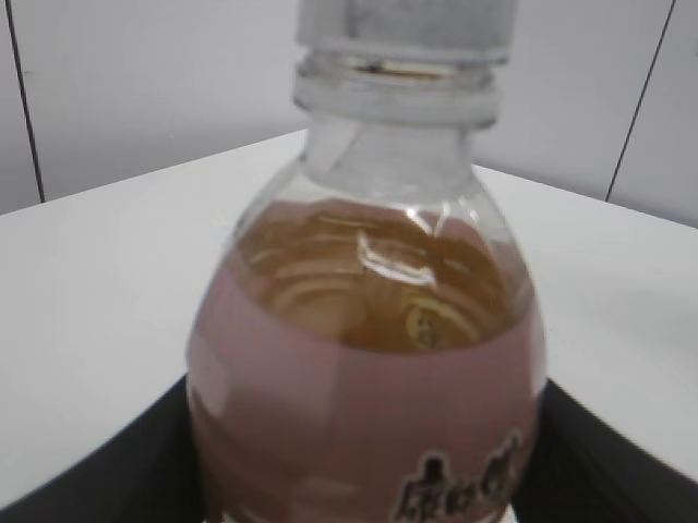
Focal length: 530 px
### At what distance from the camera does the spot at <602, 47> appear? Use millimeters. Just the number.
522

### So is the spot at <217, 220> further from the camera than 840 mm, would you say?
Nope

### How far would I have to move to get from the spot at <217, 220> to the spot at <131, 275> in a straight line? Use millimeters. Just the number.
101

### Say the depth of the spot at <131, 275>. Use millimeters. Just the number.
364

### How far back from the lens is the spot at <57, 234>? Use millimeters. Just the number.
389

